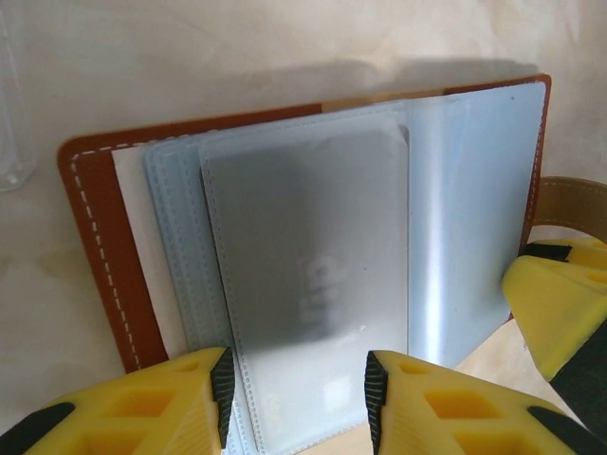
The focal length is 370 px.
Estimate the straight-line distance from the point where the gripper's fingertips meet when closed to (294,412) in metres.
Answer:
0.020

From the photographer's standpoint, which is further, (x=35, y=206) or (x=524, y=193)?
(x=524, y=193)

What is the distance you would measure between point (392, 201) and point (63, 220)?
0.256ft

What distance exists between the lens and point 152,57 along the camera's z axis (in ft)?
0.249

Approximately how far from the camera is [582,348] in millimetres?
110

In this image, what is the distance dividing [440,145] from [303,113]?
0.040 m

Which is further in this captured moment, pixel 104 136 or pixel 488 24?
pixel 488 24

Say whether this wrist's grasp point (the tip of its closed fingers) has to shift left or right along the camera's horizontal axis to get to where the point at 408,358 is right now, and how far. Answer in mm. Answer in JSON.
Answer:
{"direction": "right", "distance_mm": 24}

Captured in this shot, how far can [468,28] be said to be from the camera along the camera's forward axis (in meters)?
0.117

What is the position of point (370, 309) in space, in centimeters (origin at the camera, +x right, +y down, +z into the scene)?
(2.1, 2.3, 10.7)

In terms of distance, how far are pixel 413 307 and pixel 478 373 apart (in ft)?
0.286

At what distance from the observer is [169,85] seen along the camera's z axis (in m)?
0.079

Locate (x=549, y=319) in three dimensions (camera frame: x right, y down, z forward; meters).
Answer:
(0.082, 0.029, 0.120)

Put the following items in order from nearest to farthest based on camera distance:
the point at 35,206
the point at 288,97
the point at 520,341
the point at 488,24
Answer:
the point at 35,206 → the point at 288,97 → the point at 488,24 → the point at 520,341

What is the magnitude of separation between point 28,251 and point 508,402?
0.311ft

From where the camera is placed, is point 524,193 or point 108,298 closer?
point 108,298

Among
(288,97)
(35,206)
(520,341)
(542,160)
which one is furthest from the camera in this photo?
(520,341)

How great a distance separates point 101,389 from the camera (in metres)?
0.069

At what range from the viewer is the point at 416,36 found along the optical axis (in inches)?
4.26

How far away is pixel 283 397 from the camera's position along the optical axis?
10.1cm

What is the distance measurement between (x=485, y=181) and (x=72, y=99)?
11.6cm

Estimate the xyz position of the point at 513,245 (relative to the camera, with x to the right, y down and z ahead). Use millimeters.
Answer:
(82, 5, 140)

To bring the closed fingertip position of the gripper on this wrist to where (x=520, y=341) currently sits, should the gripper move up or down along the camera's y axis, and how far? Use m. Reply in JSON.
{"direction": "down", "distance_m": 0.022}

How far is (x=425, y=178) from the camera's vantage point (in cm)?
10.5

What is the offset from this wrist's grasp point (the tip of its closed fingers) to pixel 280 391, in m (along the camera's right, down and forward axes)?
(-0.005, 0.009, 0.006)

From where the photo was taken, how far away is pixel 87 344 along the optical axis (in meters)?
0.083

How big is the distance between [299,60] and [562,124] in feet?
0.428
